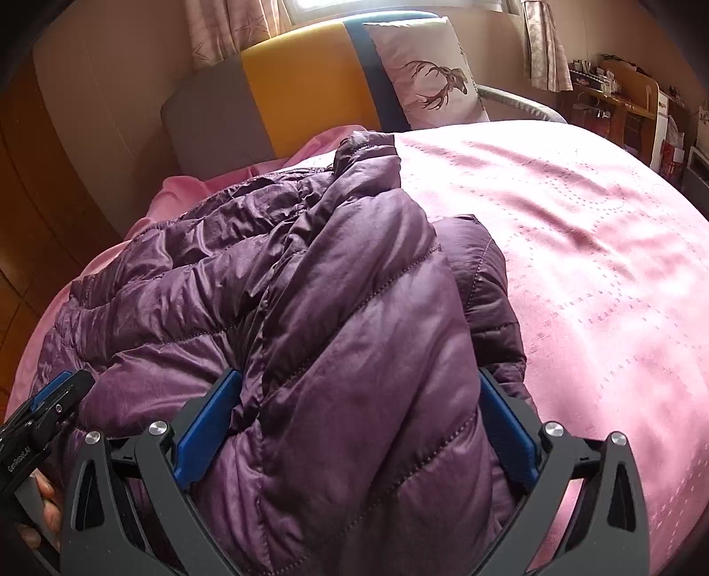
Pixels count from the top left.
- range delta point (517, 271) minus point (367, 202) (inches): 1.8
- more distant of point (392, 201) / point (436, 110): point (436, 110)
- estimated depth of point (451, 163) (inches): 10.3
- point (392, 201) ↔ point (456, 99) distance (inches): 33.9
- point (456, 99) depth (from camera) (inches): 25.9
- point (490, 277) observed depth (inches): 4.2
- est. distance point (451, 163) to point (367, 202) (inches): 8.3
